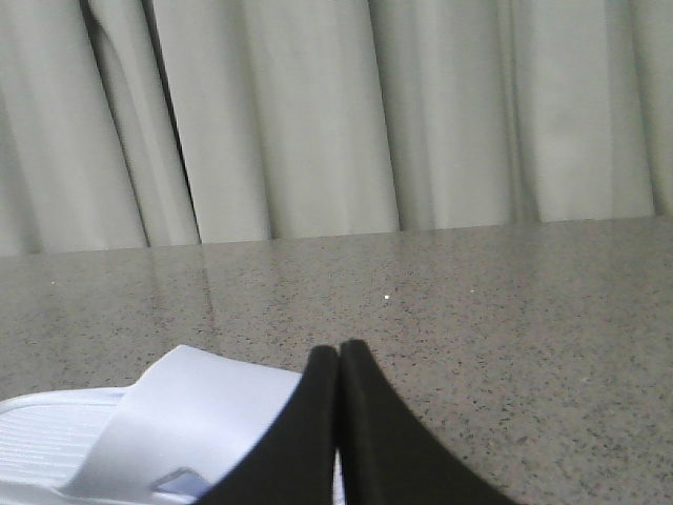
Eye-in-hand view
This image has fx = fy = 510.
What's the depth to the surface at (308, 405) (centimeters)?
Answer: about 8.6 cm
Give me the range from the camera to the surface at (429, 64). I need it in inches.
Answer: about 23.4 in
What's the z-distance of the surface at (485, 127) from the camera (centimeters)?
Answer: about 60.9 cm
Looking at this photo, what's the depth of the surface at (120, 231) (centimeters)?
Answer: about 70.2 cm
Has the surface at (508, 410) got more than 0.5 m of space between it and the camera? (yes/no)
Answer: no
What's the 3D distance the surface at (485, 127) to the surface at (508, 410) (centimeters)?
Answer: about 40.2 cm
